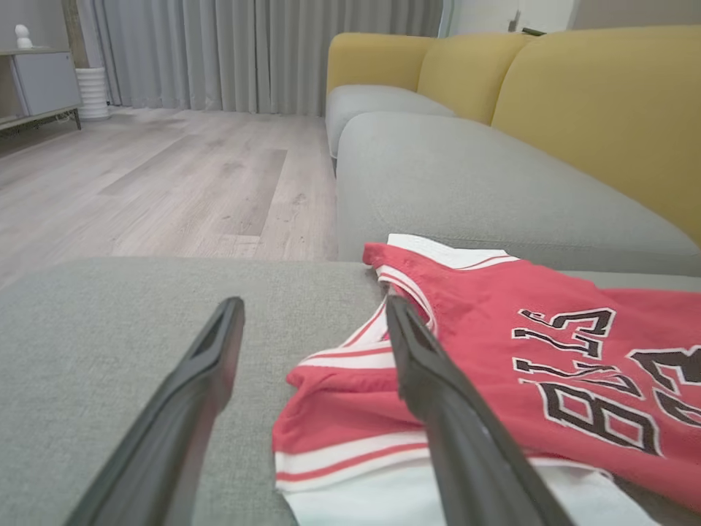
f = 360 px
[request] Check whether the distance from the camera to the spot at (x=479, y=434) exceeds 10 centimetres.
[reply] No
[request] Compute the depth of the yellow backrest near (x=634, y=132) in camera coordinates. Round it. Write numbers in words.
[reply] Eighty-four centimetres
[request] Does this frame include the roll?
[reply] No
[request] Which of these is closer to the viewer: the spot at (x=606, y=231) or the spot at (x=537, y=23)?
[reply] The spot at (x=606, y=231)
